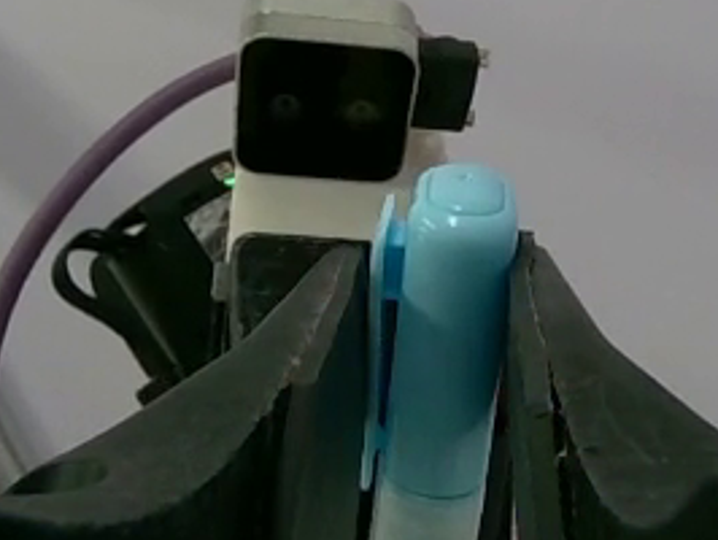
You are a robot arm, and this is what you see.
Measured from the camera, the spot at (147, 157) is 69.5 cm away.
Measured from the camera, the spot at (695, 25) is 60.9 cm away.
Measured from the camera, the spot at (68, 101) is 71.4 cm away.
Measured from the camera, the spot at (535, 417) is 9.0 cm away.
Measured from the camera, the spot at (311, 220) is 24.9 cm away.
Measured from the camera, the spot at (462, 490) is 14.7 cm away.
